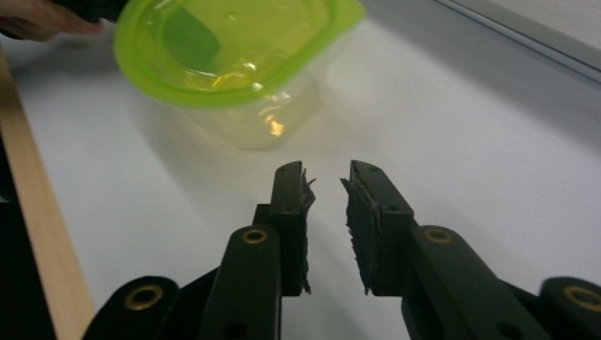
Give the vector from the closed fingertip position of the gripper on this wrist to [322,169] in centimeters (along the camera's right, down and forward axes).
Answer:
(0.4, -0.9, 5.4)

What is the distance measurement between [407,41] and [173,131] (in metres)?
0.16

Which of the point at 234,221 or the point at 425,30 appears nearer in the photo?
the point at 234,221

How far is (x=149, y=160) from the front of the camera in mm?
189

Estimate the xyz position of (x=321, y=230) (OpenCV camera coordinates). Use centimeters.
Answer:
(1.1, 2.9, 15.3)

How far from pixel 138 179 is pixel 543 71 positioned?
241 millimetres

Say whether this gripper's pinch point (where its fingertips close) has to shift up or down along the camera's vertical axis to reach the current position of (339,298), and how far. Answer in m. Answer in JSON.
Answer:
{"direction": "down", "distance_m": 0.049}

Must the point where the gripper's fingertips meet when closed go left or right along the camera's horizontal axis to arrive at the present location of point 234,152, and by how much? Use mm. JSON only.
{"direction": "left", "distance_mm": 47}

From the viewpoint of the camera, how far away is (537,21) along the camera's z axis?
0.555 ft

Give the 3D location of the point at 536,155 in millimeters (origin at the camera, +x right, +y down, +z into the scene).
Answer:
(116, -8, 150)

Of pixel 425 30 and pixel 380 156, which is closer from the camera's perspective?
pixel 380 156

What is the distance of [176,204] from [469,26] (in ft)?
0.69

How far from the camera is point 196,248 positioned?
159 millimetres

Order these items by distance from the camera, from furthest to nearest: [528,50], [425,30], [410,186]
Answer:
[425,30], [528,50], [410,186]

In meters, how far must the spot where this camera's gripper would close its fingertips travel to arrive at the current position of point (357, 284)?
0.05

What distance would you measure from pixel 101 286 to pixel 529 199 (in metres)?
0.21

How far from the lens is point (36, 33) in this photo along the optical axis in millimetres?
214

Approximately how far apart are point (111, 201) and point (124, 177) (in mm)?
16

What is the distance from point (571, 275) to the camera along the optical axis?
125 mm

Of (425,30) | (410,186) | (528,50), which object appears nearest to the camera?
(410,186)

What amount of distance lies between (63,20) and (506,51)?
0.910ft

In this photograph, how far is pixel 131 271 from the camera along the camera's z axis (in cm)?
15.9

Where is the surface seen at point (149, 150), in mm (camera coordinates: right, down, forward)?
(-94, -12, 192)

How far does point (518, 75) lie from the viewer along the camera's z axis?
6.73 inches

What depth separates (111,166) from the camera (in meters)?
0.19

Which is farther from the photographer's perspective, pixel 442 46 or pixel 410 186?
pixel 442 46

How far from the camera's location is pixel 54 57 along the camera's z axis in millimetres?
245
